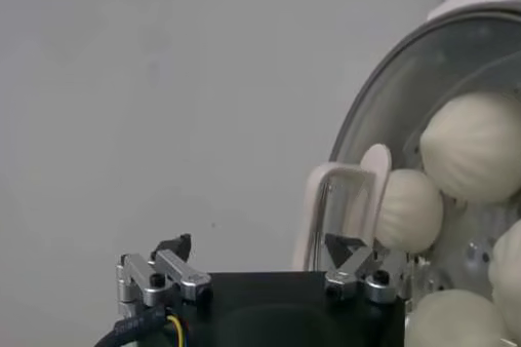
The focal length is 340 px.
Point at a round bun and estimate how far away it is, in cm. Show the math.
Pixel: (480, 135)
Opposite edges: (479, 92), (479, 201)
Size in pixels = 201 - 92 = 109 px
Physical size ≈ 7.5 cm
Depth = focal length × physical size / size in pixels = 340 × 7.5 / 109 = 23.4 cm
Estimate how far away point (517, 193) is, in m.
0.226
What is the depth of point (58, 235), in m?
0.504
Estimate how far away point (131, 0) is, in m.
0.501
